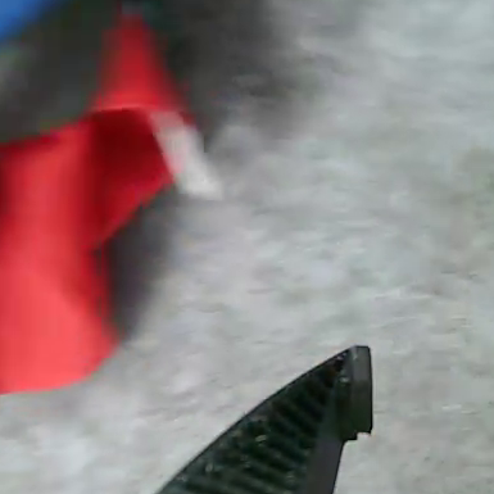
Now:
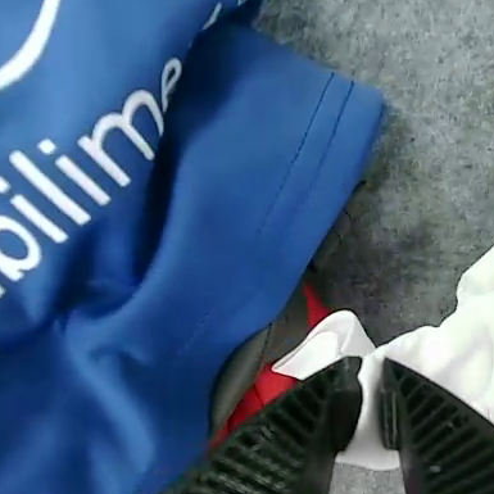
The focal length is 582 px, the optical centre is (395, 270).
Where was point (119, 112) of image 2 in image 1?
out of view
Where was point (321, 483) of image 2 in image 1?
on the gripper
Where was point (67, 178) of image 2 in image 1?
out of view
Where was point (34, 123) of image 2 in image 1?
out of view
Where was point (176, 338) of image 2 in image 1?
out of view
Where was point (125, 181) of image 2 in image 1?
out of view
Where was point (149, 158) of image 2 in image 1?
out of view
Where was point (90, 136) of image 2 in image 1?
out of view
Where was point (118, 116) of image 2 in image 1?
out of view
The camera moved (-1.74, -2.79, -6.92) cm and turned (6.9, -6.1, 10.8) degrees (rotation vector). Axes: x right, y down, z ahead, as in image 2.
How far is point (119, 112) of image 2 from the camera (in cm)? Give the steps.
In image 1: out of view, so can't triangulate
Depth by eye: about 13.2 cm
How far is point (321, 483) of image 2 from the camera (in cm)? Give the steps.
In image 1: it moves with the camera, so can't triangulate
Depth by eye: about 10.3 cm
